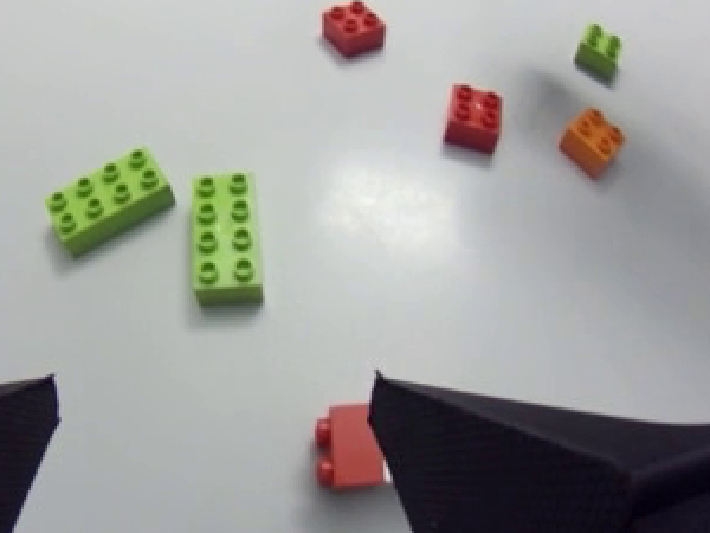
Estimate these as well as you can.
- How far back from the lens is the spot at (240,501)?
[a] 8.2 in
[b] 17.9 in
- [a]
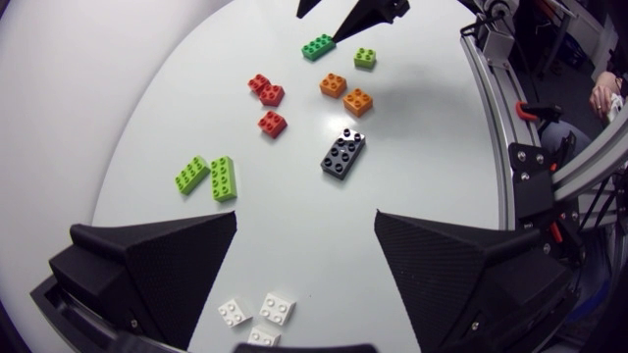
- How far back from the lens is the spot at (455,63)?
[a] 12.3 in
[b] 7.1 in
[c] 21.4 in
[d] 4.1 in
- [a]
